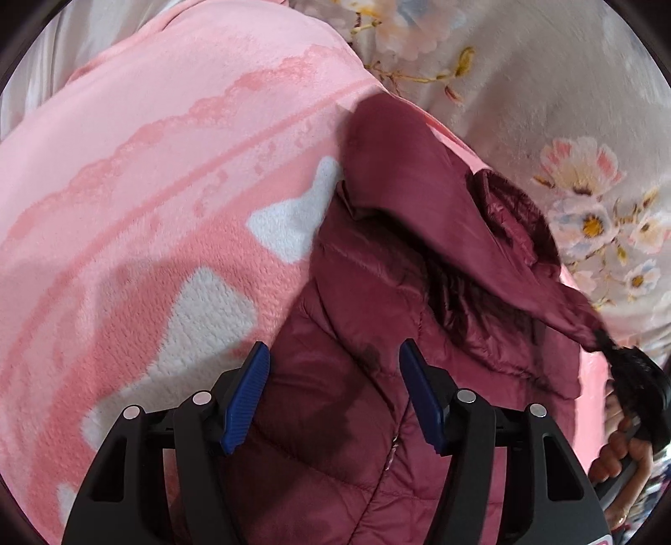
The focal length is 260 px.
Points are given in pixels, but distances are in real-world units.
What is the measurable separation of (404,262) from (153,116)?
221 millimetres

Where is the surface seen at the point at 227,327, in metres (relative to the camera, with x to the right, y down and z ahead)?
(-0.050, 0.021, 0.111)

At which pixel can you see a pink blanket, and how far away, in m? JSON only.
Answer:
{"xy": [146, 188], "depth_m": 0.115}

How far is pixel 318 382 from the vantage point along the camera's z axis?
0.361ft

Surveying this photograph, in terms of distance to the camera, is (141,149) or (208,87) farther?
(208,87)

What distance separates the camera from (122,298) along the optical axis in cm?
8.9

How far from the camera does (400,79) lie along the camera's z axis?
375 mm

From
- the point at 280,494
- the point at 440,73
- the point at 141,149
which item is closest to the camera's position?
the point at 280,494

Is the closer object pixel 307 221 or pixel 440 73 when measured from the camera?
pixel 307 221

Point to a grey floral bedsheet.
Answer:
(587, 188)

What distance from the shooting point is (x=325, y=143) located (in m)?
0.22

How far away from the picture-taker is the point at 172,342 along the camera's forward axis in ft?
0.31

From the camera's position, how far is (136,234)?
104 millimetres

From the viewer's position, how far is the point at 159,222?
113mm

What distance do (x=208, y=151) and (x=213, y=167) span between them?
0.058ft

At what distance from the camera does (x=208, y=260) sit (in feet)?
0.39

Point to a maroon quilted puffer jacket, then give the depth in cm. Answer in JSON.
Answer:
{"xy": [357, 398], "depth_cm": 11.3}

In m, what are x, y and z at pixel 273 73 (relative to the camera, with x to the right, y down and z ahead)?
(-0.065, -0.215, 0.199)

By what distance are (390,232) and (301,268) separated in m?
0.07

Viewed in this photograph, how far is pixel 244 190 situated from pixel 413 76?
435 millimetres
